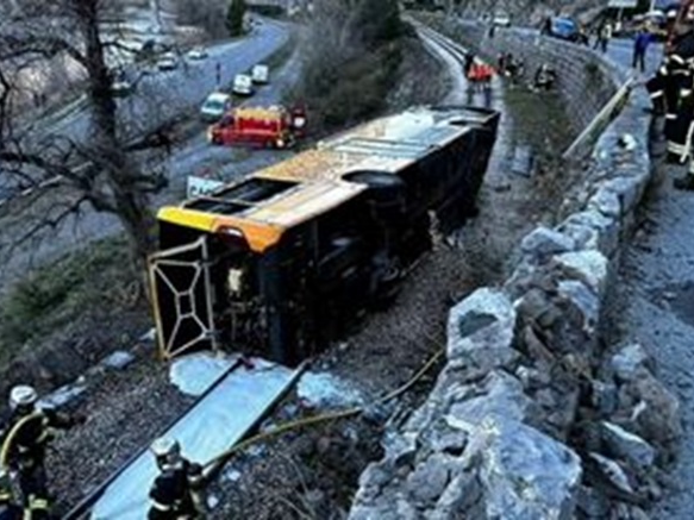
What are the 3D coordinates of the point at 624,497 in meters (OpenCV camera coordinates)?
(1.40, 1.21, 3.94)

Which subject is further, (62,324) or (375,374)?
(62,324)

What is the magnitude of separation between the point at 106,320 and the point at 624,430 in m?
10.4

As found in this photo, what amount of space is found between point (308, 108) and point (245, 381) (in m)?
29.1

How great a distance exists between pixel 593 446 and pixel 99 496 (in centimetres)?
509

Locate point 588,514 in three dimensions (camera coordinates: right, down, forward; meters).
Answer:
(1.16, 1.23, 3.74)

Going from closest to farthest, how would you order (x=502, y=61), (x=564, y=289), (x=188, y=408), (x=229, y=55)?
(x=564, y=289)
(x=188, y=408)
(x=502, y=61)
(x=229, y=55)

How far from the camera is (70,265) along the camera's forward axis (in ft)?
66.8

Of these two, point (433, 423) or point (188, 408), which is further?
point (188, 408)

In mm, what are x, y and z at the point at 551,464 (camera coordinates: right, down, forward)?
(825, 828, 3130)

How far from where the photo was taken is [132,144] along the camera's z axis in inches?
551

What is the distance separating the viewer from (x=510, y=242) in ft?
44.1

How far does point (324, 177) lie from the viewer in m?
10.3

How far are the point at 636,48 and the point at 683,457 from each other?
812 inches

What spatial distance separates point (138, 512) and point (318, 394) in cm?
259

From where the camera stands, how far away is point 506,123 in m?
22.7

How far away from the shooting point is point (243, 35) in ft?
242

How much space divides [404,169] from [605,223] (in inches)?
184

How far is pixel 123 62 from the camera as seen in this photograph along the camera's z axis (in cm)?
1377

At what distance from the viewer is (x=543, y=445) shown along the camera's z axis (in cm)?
323

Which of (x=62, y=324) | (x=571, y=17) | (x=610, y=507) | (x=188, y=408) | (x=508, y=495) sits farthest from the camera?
(x=571, y=17)

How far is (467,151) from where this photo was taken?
13.6 meters

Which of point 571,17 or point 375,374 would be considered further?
point 571,17
